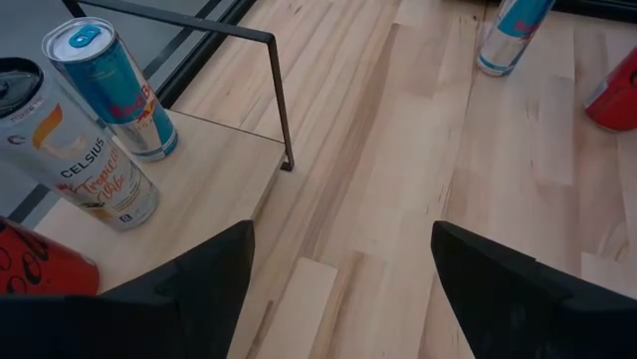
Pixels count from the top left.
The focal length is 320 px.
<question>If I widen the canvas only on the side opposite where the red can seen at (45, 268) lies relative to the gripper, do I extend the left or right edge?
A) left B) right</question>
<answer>B)</answer>
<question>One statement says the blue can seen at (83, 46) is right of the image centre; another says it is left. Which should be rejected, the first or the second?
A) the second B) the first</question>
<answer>B)</answer>
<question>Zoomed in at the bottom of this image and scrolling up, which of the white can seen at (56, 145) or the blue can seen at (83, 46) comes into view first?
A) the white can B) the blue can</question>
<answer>A)</answer>
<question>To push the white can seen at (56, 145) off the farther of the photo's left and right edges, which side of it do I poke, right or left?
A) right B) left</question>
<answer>B)</answer>
